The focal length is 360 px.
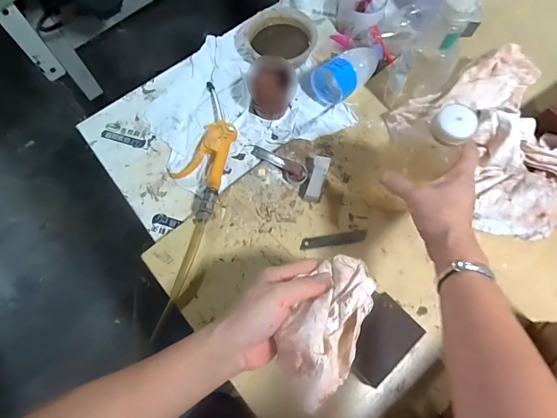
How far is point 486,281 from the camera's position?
0.32 meters

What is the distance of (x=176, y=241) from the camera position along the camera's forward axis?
535 mm

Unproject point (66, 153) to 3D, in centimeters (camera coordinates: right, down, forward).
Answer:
(-92.7, -23.9, 150.5)

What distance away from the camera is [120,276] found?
155.2cm

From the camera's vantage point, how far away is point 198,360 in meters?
0.32

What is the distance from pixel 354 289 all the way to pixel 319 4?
24.09 inches

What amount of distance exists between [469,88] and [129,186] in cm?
54.5

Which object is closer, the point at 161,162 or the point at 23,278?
the point at 161,162

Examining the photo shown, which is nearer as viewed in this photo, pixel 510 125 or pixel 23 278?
pixel 510 125

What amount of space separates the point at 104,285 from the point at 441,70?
1.51m

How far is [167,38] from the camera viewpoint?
182.3 centimetres

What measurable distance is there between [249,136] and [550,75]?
540mm

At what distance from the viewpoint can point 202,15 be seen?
184.1 cm

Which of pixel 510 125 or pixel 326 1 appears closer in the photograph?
pixel 510 125

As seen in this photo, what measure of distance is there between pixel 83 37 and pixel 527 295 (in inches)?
60.07

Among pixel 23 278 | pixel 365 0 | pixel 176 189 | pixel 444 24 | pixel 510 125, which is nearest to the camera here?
pixel 444 24

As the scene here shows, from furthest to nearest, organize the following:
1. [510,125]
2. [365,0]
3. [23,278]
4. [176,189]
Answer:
[23,278] > [365,0] > [176,189] > [510,125]

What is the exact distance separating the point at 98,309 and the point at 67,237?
1.119 feet

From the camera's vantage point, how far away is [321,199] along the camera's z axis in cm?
55.9

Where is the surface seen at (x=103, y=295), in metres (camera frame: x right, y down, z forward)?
(-0.770, 0.383, 1.532)

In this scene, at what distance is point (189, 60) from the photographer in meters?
0.66

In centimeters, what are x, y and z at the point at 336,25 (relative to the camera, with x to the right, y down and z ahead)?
(10.9, -35.1, 69.5)

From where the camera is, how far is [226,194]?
1.840ft
